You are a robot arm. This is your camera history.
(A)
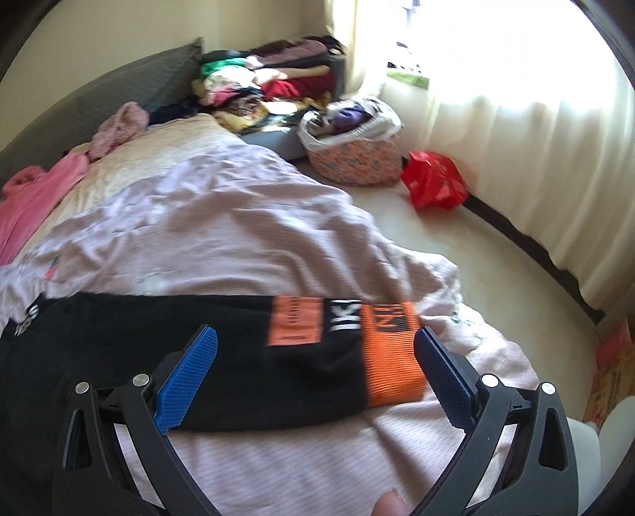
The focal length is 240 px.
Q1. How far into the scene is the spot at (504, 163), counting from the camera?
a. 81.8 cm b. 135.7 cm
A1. a.

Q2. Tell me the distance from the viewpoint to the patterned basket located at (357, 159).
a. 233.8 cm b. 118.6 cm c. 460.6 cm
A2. b.

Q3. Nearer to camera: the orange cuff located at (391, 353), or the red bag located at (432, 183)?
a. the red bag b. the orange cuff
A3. b.

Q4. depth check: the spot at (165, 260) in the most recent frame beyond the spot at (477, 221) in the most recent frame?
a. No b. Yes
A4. a.

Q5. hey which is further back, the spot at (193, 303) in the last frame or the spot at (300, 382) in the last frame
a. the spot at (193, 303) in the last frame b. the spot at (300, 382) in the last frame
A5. a.

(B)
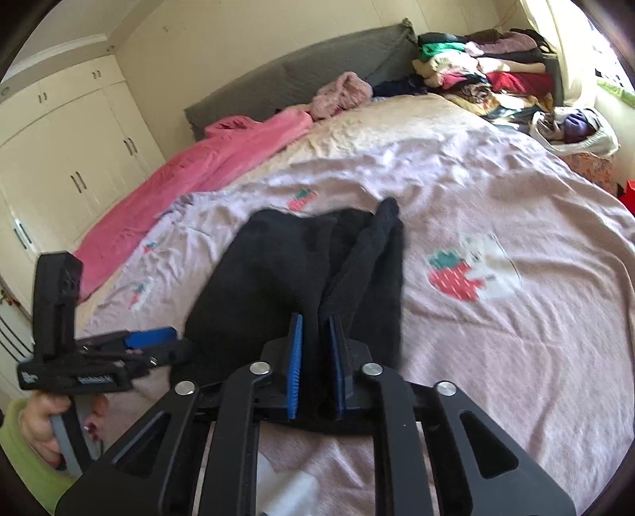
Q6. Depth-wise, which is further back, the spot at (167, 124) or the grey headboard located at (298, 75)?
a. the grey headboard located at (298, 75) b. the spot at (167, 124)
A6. b.

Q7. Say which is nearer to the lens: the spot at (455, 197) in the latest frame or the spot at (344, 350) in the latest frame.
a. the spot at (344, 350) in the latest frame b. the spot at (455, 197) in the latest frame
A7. a.

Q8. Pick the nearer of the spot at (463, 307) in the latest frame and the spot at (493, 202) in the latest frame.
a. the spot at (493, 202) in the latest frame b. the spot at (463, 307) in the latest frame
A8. b.

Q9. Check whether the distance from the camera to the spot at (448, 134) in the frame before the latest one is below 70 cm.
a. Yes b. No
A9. b.

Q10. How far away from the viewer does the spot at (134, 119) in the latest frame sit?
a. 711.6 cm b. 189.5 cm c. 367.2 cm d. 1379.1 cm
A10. b.

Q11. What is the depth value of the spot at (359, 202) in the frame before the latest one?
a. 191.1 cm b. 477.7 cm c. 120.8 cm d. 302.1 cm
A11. c.

